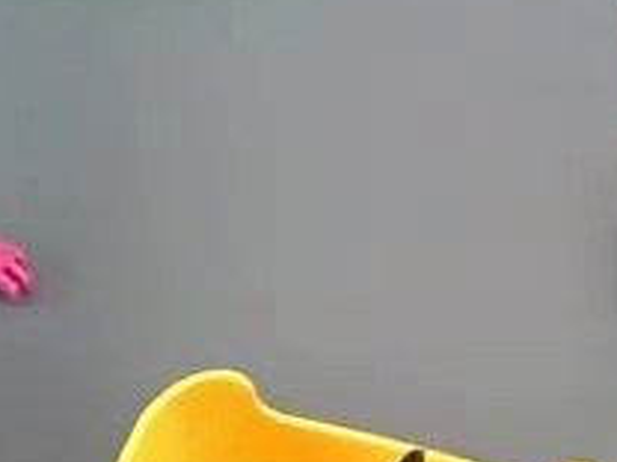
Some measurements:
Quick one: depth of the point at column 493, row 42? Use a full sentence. The point at column 493, row 42 lies at roughly 48.3 cm from the camera.
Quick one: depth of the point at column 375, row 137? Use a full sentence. The point at column 375, row 137 lies at roughly 44.1 cm from the camera.
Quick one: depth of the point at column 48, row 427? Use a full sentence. The point at column 48, row 427 lies at roughly 34.9 cm from the camera.
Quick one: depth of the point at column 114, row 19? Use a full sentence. The point at column 114, row 19 lies at roughly 47.7 cm from the camera.
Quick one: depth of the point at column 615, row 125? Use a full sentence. The point at column 615, row 125 lies at roughly 45.4 cm from the camera.
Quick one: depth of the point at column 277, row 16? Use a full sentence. The point at column 277, row 16 lies at roughly 48.5 cm from the camera.
